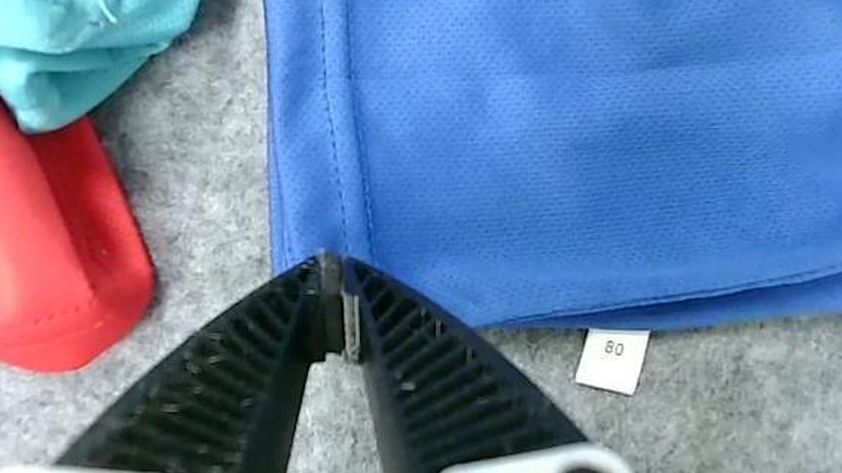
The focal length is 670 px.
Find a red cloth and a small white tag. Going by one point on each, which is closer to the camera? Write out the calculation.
Red cloth: pixel (33, 275), depth ≈ 12.9 cm
Small white tag: pixel (612, 360), depth ≈ 15.2 cm
Comparison: 12.9 < 15.2
Closer to the camera: red cloth
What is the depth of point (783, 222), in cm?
14.4
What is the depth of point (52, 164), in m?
0.142
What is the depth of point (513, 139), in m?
0.149
